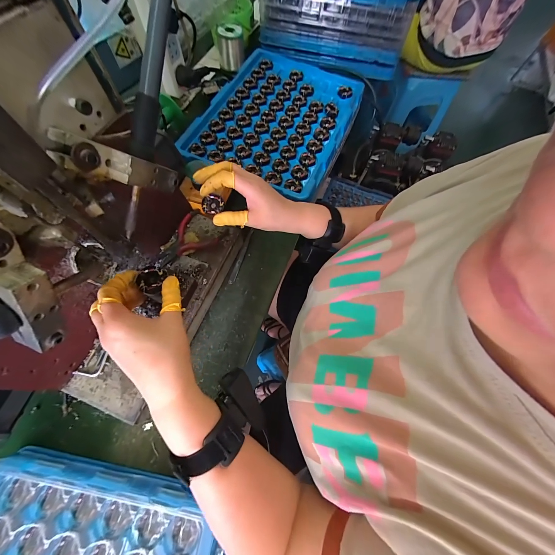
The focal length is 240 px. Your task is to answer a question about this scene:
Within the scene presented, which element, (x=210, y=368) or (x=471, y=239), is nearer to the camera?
(x=471, y=239)

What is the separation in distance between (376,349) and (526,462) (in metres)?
0.109

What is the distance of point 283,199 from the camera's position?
355 mm

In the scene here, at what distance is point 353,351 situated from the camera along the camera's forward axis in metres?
0.241

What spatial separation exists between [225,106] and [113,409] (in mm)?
568

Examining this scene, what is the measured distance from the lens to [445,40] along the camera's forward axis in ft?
3.155

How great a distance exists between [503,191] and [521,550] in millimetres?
235

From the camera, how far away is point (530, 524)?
0.114 meters

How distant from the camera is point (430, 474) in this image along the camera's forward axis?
0.483ft

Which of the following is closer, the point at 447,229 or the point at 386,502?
the point at 386,502

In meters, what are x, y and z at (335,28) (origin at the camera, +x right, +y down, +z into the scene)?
(0.145, -0.622, 0.590)

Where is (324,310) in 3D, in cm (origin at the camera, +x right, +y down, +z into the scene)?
(5.9, 4.2, 30.0)

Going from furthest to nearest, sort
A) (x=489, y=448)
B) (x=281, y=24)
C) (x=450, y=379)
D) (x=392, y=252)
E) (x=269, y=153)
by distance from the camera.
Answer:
1. (x=281, y=24)
2. (x=269, y=153)
3. (x=392, y=252)
4. (x=450, y=379)
5. (x=489, y=448)

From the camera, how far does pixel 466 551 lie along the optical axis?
0.402ft

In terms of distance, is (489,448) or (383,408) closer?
(489,448)

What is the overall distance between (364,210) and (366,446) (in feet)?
1.154

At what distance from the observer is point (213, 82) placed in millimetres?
575

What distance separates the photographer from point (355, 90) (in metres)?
0.531

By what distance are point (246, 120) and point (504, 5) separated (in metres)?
1.265

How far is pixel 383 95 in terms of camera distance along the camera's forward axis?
115.7 cm

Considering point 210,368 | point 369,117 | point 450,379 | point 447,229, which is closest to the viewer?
point 450,379

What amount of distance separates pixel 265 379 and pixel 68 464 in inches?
32.29

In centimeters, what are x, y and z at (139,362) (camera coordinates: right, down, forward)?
(-12.6, 7.8, 21.6)
